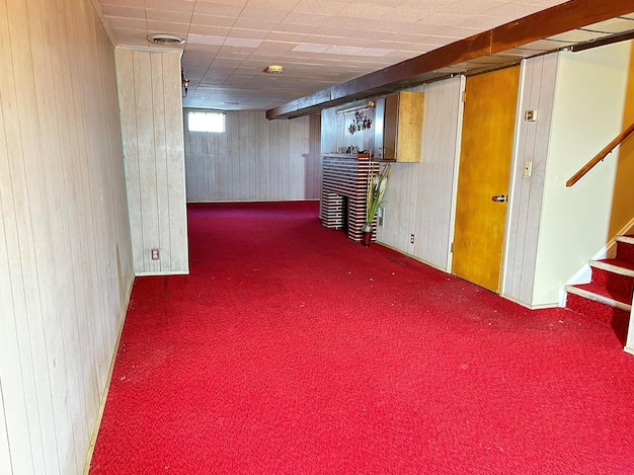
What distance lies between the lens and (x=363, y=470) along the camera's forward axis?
1.93 metres

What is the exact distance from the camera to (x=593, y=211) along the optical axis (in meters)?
3.92

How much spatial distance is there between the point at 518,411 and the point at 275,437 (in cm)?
123

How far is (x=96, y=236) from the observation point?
2.57 m

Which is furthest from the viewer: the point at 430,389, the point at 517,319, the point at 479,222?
the point at 479,222

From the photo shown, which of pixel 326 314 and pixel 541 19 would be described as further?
pixel 326 314

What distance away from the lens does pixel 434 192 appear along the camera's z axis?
17.2 ft

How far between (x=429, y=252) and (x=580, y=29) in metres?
2.88

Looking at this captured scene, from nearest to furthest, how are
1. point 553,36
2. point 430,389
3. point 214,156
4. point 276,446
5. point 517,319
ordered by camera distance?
point 276,446 → point 430,389 → point 553,36 → point 517,319 → point 214,156

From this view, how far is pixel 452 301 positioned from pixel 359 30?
237 cm

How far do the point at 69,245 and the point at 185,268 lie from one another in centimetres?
300

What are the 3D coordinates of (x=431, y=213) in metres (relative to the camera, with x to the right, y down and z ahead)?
(1.31, -0.28, 5.30)

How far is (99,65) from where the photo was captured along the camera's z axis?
314 centimetres

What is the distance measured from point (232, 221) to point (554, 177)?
581 centimetres

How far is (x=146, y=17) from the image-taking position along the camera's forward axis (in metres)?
3.28

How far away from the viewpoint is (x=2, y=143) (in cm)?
119

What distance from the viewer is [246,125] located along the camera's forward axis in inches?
449

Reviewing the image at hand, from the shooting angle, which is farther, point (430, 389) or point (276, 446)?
point (430, 389)

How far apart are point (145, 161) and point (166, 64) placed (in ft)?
3.10

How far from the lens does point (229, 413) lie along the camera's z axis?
2311 mm

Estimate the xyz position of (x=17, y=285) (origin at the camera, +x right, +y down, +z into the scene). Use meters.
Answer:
(-0.80, 0.13, 1.24)

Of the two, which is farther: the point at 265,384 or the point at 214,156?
the point at 214,156

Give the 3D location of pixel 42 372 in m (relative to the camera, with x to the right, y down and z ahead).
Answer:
(-0.83, 0.40, 1.40)
